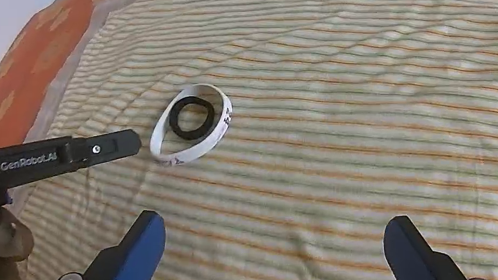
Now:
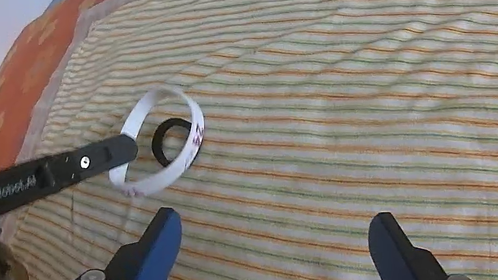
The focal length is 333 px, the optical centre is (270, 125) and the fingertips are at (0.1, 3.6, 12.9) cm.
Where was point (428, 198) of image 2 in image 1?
[406, 164]
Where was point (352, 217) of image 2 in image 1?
[343, 176]
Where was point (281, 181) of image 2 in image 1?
[283, 147]
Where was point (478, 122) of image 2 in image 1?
[451, 106]
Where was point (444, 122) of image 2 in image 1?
[423, 105]
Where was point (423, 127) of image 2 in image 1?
[404, 108]
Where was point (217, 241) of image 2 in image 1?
[225, 197]
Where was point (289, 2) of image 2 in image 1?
[295, 3]
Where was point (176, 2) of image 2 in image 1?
out of view
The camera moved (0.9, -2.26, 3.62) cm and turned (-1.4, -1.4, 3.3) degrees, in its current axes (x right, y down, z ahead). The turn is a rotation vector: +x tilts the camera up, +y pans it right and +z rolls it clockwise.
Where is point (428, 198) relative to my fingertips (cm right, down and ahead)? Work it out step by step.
In image 1: (406, 164)
Lens distortion: too large to triangulate
Depth ≈ 15.0 cm
Right of the camera ≈ 7.9 cm
Down from the camera ≈ 3.7 cm
From the fingertips = (right, down, depth) − fingertips = (7.9, 3.7, 15.0) − (0.1, 3.6, 12.9) = (7.8, 0.1, 2.1) cm
Would the fingertips close on that exact spot? no
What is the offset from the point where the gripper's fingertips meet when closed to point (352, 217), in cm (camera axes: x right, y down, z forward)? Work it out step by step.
In image 1: (343, 176)
Lens distortion: small
With the camera's turn undone = (343, 176) rotated by (1.4, 1.4, -3.3) degrees = (354, 163)
Disparity in y = 163 − 217 = -54 px
Pixels from centre = 163 − 125 = 38 px
Depth = (focal length × move down − pixels from centre × move ahead) ÷ disparity = (333 × (-2.26) − 38 × 3.62) ÷ (-54) = (-752.58 − 137.56) ÷ (-54) = -890.14 ÷ (-54) = 16.5 cm
Right of the camera ≈ 4.3 cm
Down from the camera ≈ 4.8 cm
From the fingertips = (right, down, depth) − fingertips = (4.3, 4.8, 16.5) − (0.1, 3.6, 12.9) = (4.2, 1.2, 3.6) cm
Would the fingertips close on that exact spot? no
